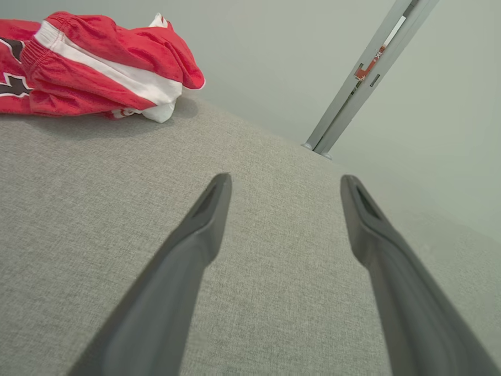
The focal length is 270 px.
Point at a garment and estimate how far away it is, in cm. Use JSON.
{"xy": [52, 61], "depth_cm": 21.5}
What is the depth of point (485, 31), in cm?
60.7
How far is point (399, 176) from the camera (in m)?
0.84
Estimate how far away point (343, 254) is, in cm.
29.6
